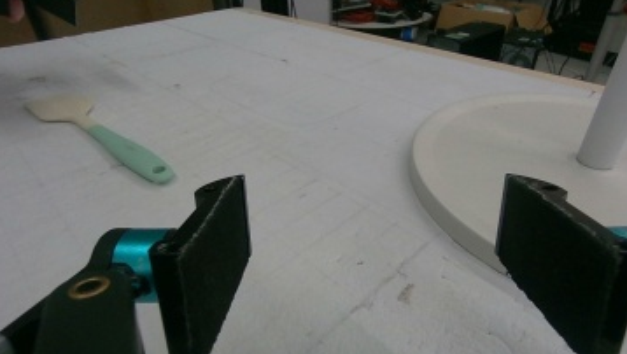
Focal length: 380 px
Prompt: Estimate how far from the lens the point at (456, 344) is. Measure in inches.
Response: 5.3 in

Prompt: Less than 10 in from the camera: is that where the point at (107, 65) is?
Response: no

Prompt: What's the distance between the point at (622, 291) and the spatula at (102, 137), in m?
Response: 0.306 m

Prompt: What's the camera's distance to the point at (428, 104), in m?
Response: 0.311 m

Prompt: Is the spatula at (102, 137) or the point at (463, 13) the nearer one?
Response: the spatula at (102, 137)

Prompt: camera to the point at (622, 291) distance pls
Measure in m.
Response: 0.062 m

